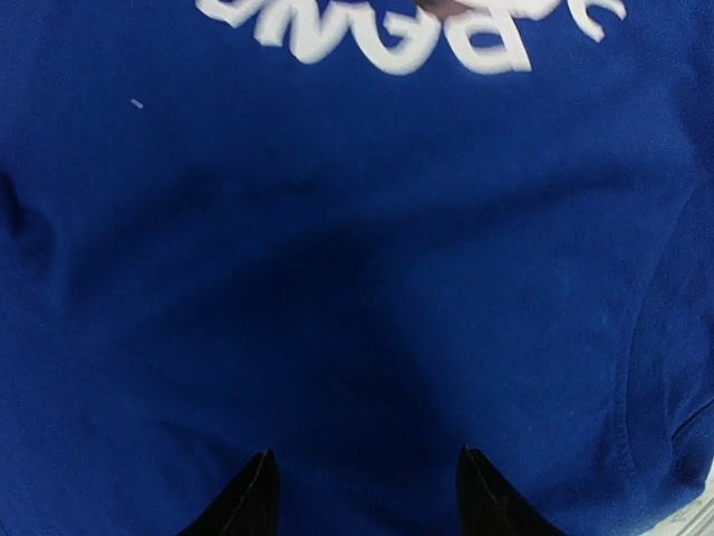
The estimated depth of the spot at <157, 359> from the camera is 10 cm.
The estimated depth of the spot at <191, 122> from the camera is 11 cm.
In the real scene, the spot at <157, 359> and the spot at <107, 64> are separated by 11 cm, point to point.
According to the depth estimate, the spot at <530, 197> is 10 cm from the camera.
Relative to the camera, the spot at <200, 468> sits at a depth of 10 cm.
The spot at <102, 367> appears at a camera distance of 11 cm.
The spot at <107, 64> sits 11 cm from the camera.
